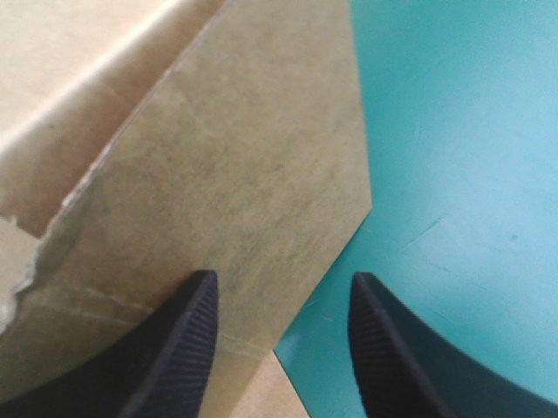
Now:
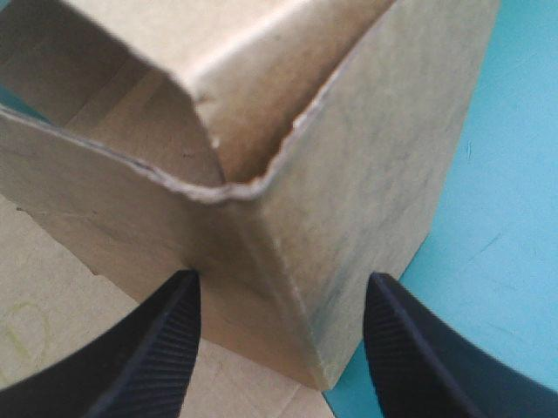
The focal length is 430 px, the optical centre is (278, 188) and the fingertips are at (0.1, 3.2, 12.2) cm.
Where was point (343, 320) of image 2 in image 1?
[256, 304]
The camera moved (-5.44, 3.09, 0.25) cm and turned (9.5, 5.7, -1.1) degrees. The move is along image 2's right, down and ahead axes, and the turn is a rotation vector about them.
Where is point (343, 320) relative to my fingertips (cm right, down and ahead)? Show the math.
Match in image 1: (256, 304)
Lens distortion: small
Without the rotation = (256, 304) rotated by (-9.5, -5.7, 1.1) degrees = (207, 386)
Parallax in x = 207 - 343 = -136 px
Pixels from centre = 207 - 278 = -71 px
Depth = (focal length · move right - pixels from centre · move ahead) / parallax = (430 · (-5.44) - (-71) · 0.25) / (-136) = (-2339.2 - (-17.75)) / (-136) = -2321.45 / (-136) = 17.1 cm
Right of the camera = (x - centre x) · depth / focal length = (343 - 278) · 17.1 / 430 = 2.6 cm
Down from the camera = (y - centre y) · depth / focal length = (320 - 188) · 17.1 / 430 = 5.2 cm
Offset = (right, down, depth) - fingertips = (2.6, 5.2, 17.1) - (0.1, 3.2, 12.2) = (2.5, 2.0, 4.9) cm
Between the fingers? no
